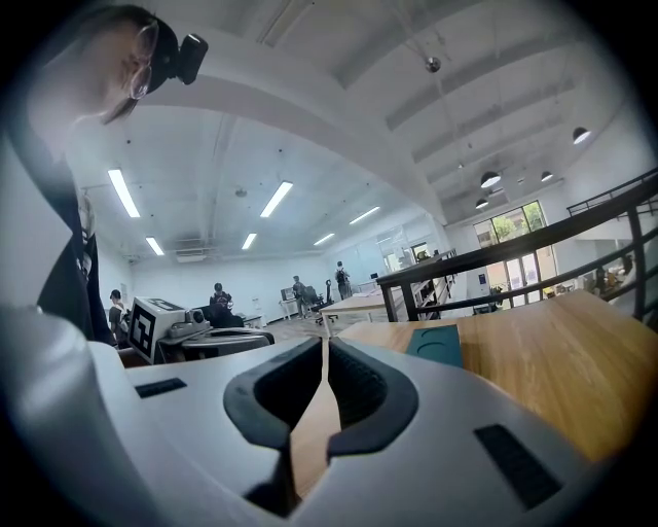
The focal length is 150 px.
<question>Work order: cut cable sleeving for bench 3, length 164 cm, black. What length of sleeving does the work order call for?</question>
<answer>164 cm</answer>
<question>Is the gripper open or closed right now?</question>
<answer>The gripper looks closed or nearly so, with the jaw tips almost touching.</answer>
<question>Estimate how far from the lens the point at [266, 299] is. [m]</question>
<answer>approximately 6.37 metres</answer>
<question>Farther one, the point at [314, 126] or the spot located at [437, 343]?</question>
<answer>the point at [314, 126]</answer>
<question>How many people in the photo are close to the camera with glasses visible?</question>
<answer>There is one person close to the camera wearing glasses.</answer>
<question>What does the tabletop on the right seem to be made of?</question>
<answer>Wood, or a wood-look laminate.</answer>
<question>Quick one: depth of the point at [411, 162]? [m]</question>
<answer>approximately 3.54 metres</answer>
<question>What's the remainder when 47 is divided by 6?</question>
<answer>The remainder is 5.</answer>
